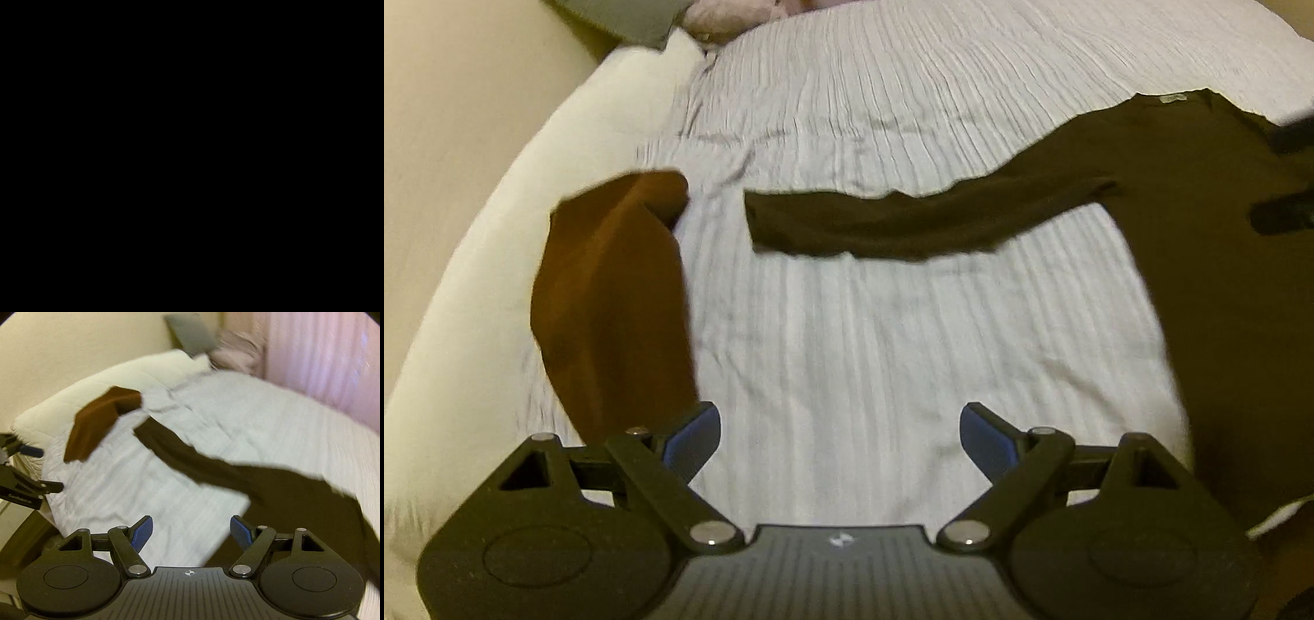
Prompt: i need the depth for the spot at pixel column 178, row 575
(A) 9.4 centimeters
(B) 5.4 centimeters
Response: (B) 5.4 centimeters

Prompt: Which has the larger depth value, the spot at pixel column 232, row 543 or the spot at pixel column 295, row 352?
(A) the spot at pixel column 295, row 352
(B) the spot at pixel column 232, row 543
Response: (A) the spot at pixel column 295, row 352

Prompt: Estimate how far the spot at pixel column 288, row 603 lies from the spot at pixel column 294, row 545 in the physical scene.
(A) 3.7 centimeters
(B) 1.0 centimeters
(C) 1.9 centimeters
Response: (A) 3.7 centimeters

Prompt: How distant is the spot at pixel column 232, row 543 from the spot at pixel column 141, row 326?
(A) 250.5 centimeters
(B) 122.5 centimeters
Response: (B) 122.5 centimeters

Prompt: Determine whether the spot at pixel column 288, row 603 or the spot at pixel column 148, row 380 is closer to the camera.
(A) the spot at pixel column 148, row 380
(B) the spot at pixel column 288, row 603
Response: (B) the spot at pixel column 288, row 603

Prompt: Distance from the spot at pixel column 295, row 352 to the spot at pixel column 178, row 575?
(A) 178.8 centimeters
(B) 274.0 centimeters
(C) 419.9 centimeters
(D) 643.4 centimeters
Response: (A) 178.8 centimeters

Prompt: In terms of distance to the camera, which is greater: the spot at pixel column 294, row 545 or the spot at pixel column 141, row 326?
(A) the spot at pixel column 141, row 326
(B) the spot at pixel column 294, row 545
Response: (A) the spot at pixel column 141, row 326

